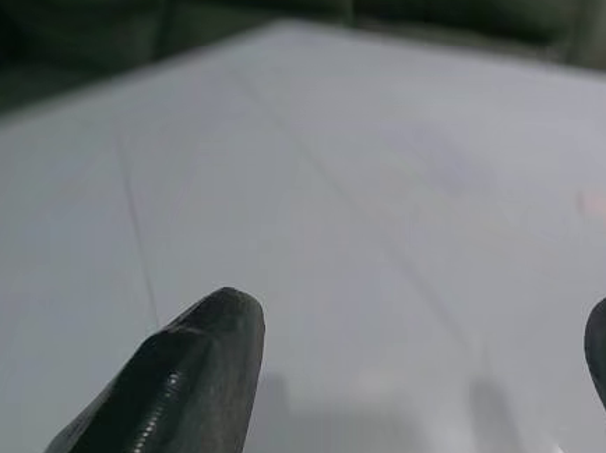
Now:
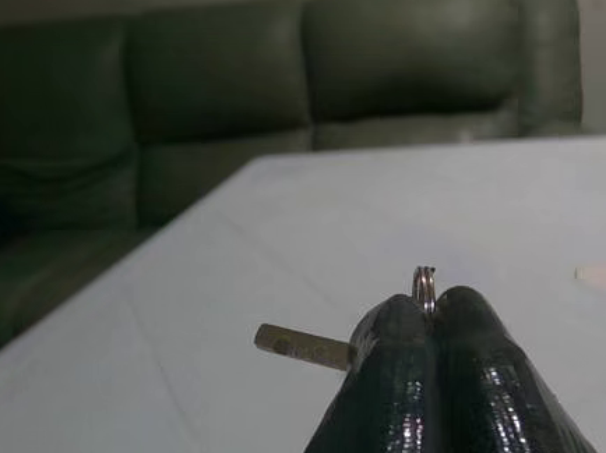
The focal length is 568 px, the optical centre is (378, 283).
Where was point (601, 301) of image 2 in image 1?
[597, 231]
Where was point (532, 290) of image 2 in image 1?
[529, 205]
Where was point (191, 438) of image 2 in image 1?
[131, 257]
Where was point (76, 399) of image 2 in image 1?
[21, 196]
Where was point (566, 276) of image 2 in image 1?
[568, 200]
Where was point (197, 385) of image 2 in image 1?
[153, 211]
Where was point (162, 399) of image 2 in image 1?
[112, 216]
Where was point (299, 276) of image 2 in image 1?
[291, 139]
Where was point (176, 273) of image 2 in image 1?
[164, 108]
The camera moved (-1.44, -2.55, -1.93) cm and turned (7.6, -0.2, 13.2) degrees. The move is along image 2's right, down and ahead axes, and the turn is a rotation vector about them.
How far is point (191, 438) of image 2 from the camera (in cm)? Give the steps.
Match in image 1: (131, 257)
Lens distortion: small
With the camera's turn undone = (131, 257) rotated by (-7.6, 0.2, -13.2) degrees = (140, 389)
Disparity in x = 140 − 191 = -51 px
Pixels from centre = 140 − 378 = -238 px
Depth = (focal length × move right − pixels from centre × move ahead) ÷ disparity = (568 × (-1.44) − (-238) × (-1.93)) ÷ (-51) = (-817.92 − 459.34) ÷ (-51) = -1277.26 ÷ (-51) = 25.0 cm
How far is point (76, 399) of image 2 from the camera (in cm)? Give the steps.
Match in image 1: (21, 196)
Lens distortion: small
With the camera's turn undone = (21, 196) rotated by (-7.6, 0.2, -13.2) degrees = (23, 354)
Disparity in x = 23 − 76 = -53 px
Pixels from centre = 23 − 378 = -355 px
Depth = (focal length × move right − pixels from centre × move ahead) ÷ disparity = (568 × (-1.44) − (-355) × (-1.93)) ÷ (-53) = (-817.92 − 685.15) ÷ (-53) = -1503.07 ÷ (-53) = 28.4 cm
